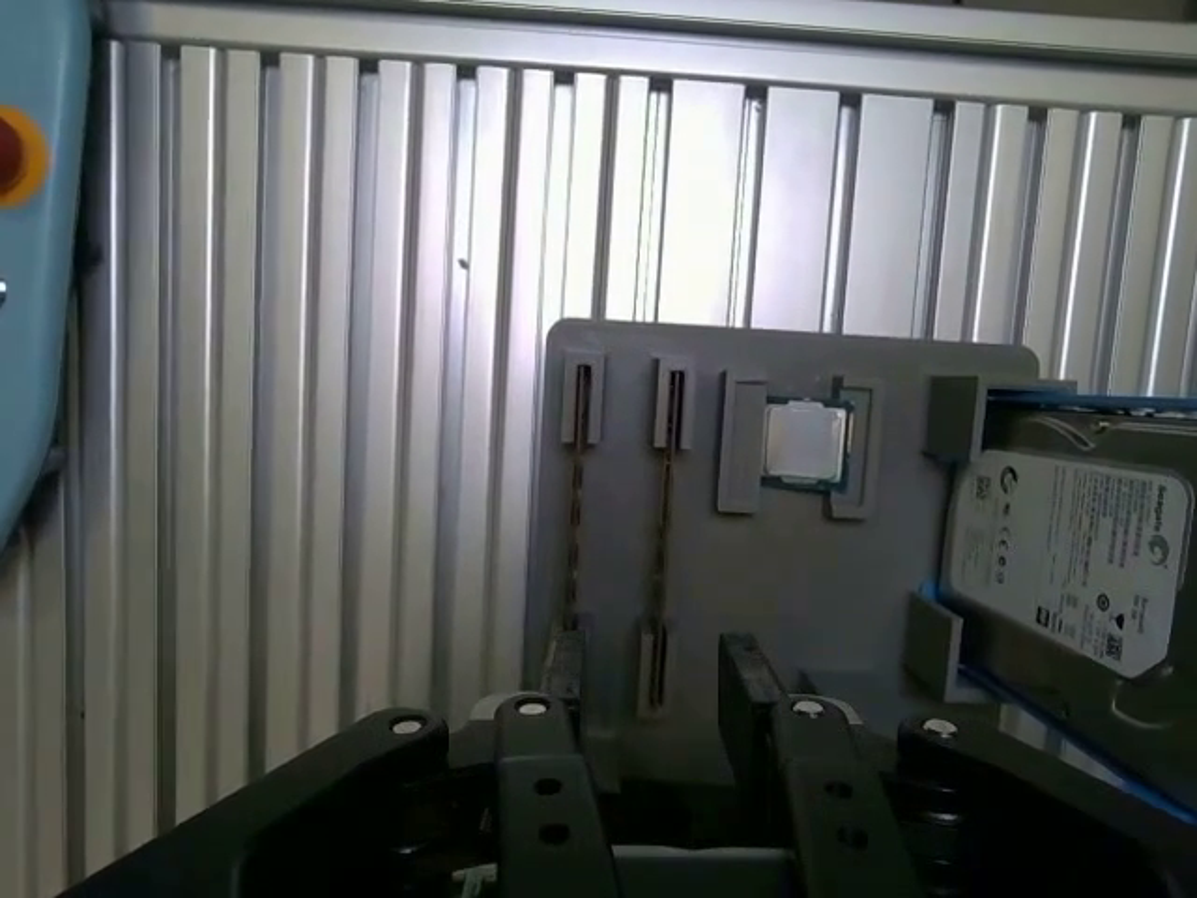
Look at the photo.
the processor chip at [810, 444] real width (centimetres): 3.1
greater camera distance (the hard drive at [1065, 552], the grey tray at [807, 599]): grey tray
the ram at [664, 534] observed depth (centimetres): 30.6
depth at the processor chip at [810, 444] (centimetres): 29.9
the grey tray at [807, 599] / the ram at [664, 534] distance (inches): 2.7
